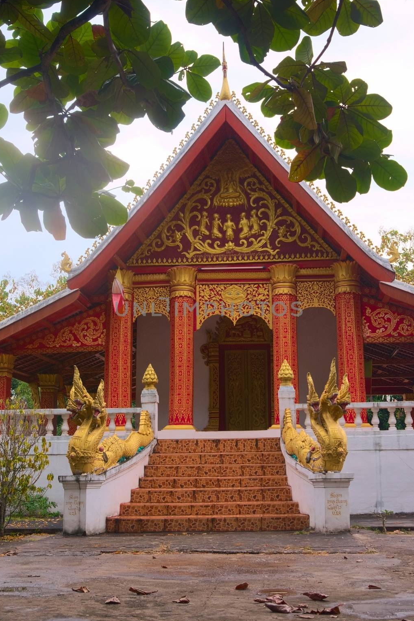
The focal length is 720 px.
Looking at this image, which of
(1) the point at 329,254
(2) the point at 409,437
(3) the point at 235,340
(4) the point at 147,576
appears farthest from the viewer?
(3) the point at 235,340

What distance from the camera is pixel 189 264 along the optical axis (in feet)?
41.6

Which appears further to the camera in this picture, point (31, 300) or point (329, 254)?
point (31, 300)

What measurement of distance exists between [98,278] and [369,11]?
33.3 ft

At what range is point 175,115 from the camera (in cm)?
289

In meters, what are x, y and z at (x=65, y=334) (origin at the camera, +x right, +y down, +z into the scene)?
(-2.53, 0.43, 12.79)

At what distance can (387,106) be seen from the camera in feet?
8.69

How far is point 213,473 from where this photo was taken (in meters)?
9.91

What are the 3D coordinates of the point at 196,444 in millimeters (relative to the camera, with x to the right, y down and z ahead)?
(-158, 2036, 10917)

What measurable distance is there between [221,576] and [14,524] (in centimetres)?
509

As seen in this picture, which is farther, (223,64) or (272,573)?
(223,64)

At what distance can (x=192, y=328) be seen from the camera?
1244 centimetres

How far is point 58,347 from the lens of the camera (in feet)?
41.8

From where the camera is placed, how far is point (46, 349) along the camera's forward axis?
12770 mm

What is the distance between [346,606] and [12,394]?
2959cm

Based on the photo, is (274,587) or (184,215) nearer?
(274,587)

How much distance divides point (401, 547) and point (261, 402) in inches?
328

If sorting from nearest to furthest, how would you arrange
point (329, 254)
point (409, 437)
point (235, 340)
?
point (409, 437)
point (329, 254)
point (235, 340)

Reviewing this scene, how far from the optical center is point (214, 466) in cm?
1002

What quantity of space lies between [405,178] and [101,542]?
18.8ft

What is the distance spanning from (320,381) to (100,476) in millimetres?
6988

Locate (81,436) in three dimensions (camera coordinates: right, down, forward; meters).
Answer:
(-1.47, 1.47, 8.41)

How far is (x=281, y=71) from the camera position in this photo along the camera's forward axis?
276 centimetres
